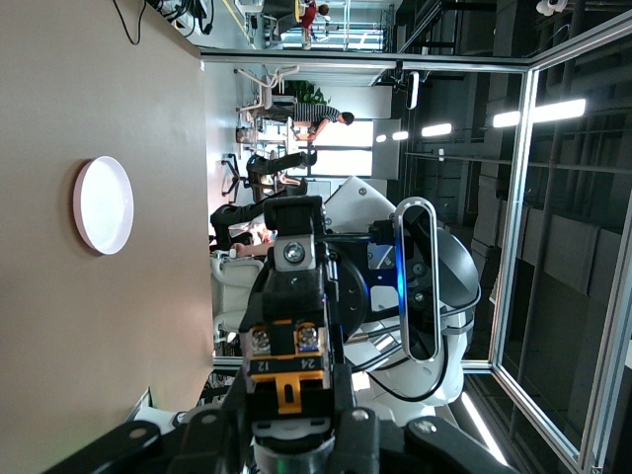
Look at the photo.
### Determine whether the point located at <286, 362> is located at a distance greater than 5.4 centimeters from the camera. Answer yes or no.
yes

### Estimate how far from the lens the surface at <399, 413> is. (in cm)
I'd say 63.2 centimeters.

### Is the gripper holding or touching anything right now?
No, it doesn't appear to be holding or touching any object.

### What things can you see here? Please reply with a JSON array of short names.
["white round dish", "tabletop", "robot gripper", "white robotic equipment", "metal frame", "people", "chairs", "ceiling lights", "green plant", "cables"]

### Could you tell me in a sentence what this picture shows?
It is a sideways view from a robot's wrist, showing a white round dish on a plain tabletop, with robotic equipment, a metal frame and people in a workspace beyond.

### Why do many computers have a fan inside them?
The fan moves air to carry heat away from parts such as the processor so they don't overheat.

### What's the distance from my viewpoint to the surface at <64, 24>? (in cm)
About 63.1 centimeters from the camera.

